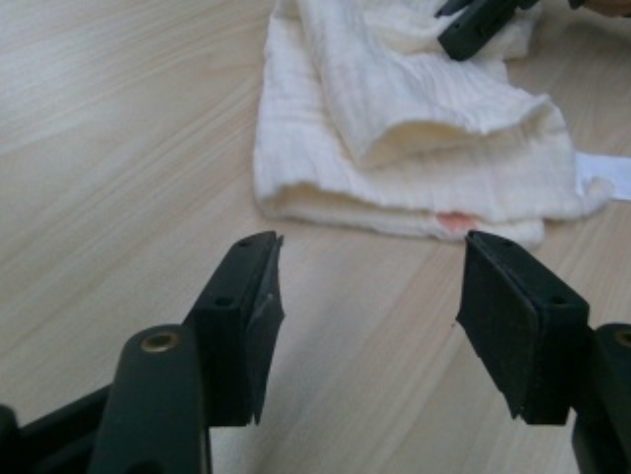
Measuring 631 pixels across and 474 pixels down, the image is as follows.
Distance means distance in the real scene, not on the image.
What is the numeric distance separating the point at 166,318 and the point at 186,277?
0.054 ft

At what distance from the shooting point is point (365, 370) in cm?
14.4

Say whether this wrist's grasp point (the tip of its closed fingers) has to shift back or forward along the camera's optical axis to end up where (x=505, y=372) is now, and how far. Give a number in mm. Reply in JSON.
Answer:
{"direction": "back", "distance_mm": 35}

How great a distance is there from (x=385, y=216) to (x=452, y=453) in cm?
9.2

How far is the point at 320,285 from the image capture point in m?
0.160

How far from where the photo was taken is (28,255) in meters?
0.153

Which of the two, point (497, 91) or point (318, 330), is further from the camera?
point (497, 91)

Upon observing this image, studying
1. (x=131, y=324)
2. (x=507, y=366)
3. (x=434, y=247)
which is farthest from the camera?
(x=434, y=247)

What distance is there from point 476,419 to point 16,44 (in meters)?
0.262

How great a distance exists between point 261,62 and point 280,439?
18.3 centimetres

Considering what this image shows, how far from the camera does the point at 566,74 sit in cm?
25.9

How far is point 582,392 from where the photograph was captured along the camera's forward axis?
0.223 ft

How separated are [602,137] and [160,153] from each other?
0.230 m

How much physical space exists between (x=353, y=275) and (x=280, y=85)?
0.369 ft

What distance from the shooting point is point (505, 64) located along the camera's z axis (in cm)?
25.6

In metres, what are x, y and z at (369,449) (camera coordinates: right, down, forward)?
(0.017, 0.065, 0.131)

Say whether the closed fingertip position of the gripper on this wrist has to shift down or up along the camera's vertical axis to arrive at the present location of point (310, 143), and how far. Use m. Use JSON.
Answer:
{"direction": "up", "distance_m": 0.051}

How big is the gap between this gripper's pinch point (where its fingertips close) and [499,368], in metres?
0.043

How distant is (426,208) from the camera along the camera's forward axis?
186 mm

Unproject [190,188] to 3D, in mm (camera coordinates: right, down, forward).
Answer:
(-51, -20, 177)

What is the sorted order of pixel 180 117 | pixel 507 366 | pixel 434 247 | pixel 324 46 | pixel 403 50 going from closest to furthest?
pixel 507 366 < pixel 434 247 < pixel 180 117 < pixel 324 46 < pixel 403 50

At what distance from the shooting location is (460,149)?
0.205 meters

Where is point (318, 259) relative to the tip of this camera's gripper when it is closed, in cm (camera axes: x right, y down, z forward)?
(-1.3, 0.1, 5.3)

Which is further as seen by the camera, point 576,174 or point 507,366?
point 576,174

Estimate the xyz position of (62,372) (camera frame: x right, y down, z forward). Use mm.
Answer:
(-78, 42, 134)

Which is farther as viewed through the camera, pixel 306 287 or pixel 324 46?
pixel 324 46

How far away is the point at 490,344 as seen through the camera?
8.4 cm
